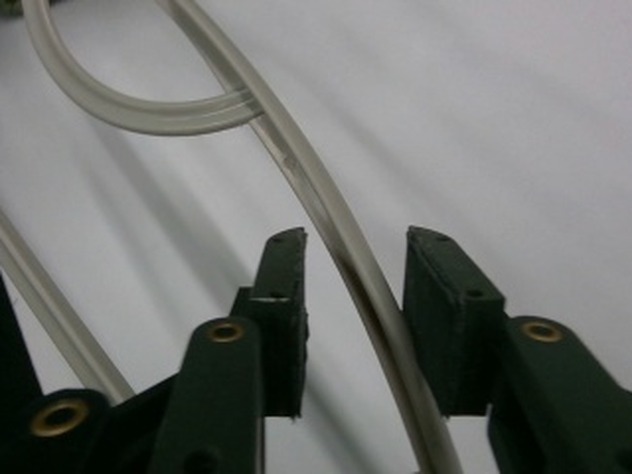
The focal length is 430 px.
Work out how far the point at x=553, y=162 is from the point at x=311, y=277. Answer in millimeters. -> Straight line: 142 mm.
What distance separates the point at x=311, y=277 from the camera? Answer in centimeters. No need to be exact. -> Maybe 20 cm.
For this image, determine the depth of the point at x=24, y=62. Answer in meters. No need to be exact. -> I'd say 0.30 m.
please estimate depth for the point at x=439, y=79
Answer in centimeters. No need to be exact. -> I'd say 26 cm.
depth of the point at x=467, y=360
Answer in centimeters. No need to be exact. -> 7 cm from the camera.
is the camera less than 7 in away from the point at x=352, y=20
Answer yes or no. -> no
